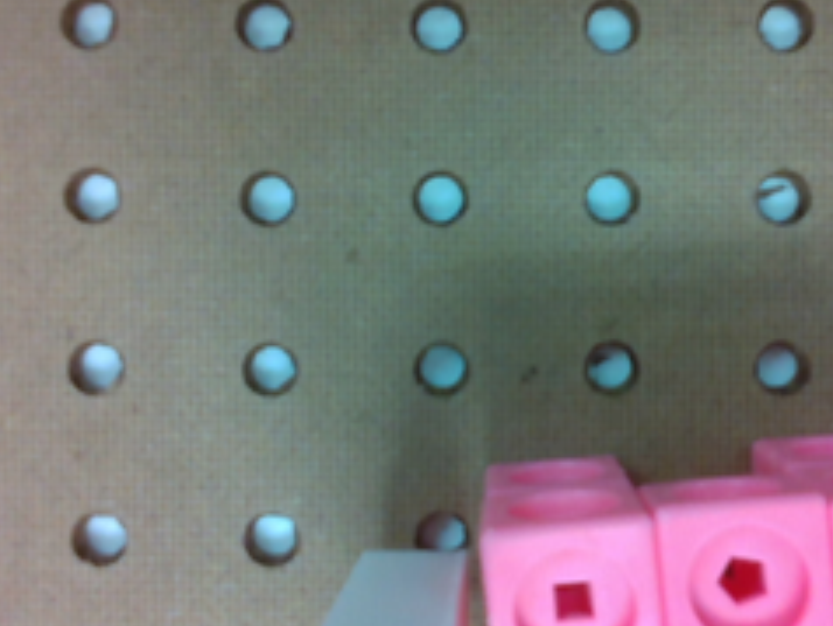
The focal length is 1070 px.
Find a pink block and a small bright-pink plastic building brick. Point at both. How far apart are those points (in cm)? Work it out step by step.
Pink block: at (743, 550), depth ≈ 12.3 cm
Small bright-pink plastic building brick: at (568, 561), depth ≈ 12.1 cm
Gap in the image plane ≈ 2.0 cm
Depth gap = 12.3 - 12.1 = 0.2 cm
Distance = √(gap in the image plane² + depth gap²) = √(2.0² + 0.2²) = 2.0 cm
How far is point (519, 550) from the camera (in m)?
0.12
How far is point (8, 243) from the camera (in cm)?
15.7
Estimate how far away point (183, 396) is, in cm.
15.8
